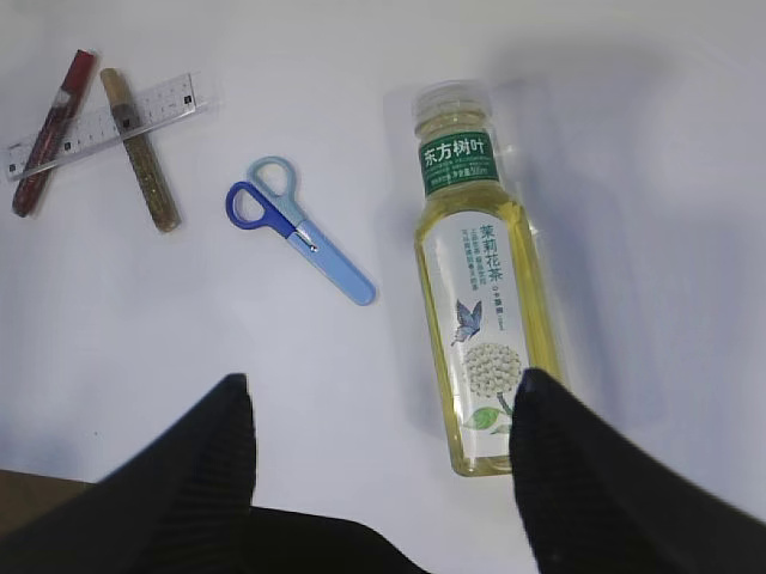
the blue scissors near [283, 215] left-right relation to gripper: left
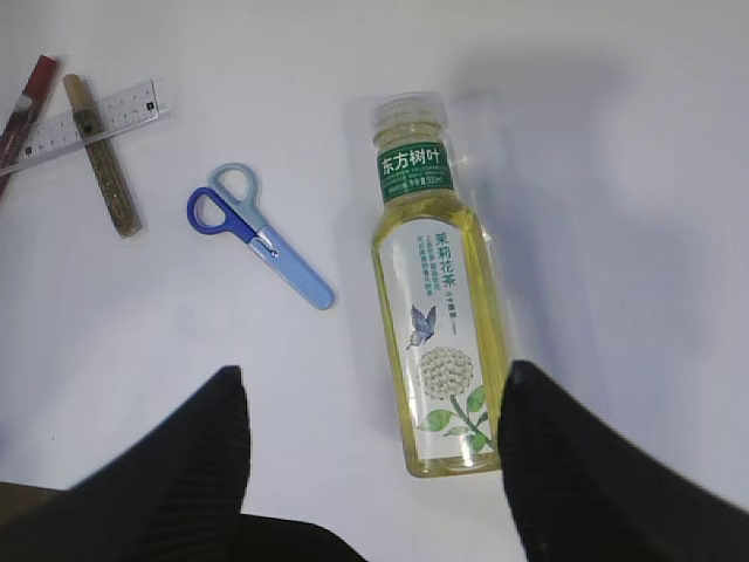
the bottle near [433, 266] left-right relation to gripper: right
